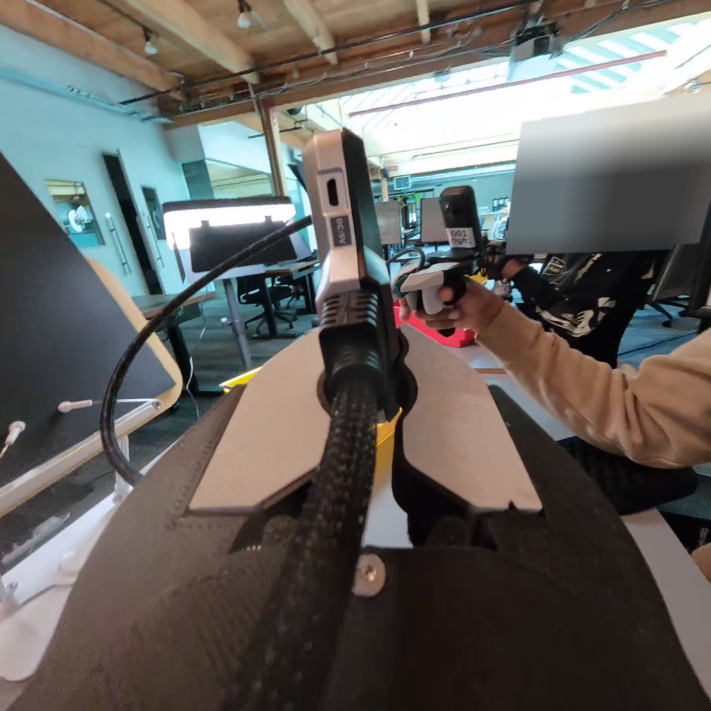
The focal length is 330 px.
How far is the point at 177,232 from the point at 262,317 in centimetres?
382.3

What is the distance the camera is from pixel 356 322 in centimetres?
8.0

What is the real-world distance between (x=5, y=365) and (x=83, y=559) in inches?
9.74

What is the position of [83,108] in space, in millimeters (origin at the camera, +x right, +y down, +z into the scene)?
(-3501, -3201, 4337)

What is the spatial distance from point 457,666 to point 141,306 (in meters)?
2.350

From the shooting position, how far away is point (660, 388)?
0.397 metres

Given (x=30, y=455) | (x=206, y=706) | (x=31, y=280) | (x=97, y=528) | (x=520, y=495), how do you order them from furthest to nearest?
(x=97, y=528)
(x=31, y=280)
(x=30, y=455)
(x=520, y=495)
(x=206, y=706)

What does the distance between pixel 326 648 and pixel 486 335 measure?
48.2cm

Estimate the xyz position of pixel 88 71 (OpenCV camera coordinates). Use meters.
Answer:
(-3.423, -3.678, 4.318)

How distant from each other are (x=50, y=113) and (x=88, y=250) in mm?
1568

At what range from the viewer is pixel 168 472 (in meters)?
0.071

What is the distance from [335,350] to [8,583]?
1.882 feet

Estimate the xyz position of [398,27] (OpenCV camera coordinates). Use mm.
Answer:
(567, -4231, 4127)

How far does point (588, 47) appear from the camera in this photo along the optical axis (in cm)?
401.4

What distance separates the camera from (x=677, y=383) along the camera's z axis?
0.382m

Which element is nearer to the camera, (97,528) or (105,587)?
(105,587)

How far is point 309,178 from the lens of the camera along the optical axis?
88mm

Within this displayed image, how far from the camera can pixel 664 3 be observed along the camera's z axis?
3344 mm

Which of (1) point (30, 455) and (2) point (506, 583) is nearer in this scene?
(2) point (506, 583)

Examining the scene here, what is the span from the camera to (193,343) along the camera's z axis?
391.2 cm

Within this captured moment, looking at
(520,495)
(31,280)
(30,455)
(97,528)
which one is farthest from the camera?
(97,528)

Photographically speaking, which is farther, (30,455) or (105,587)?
(30,455)

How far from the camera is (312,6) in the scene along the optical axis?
365.1 cm
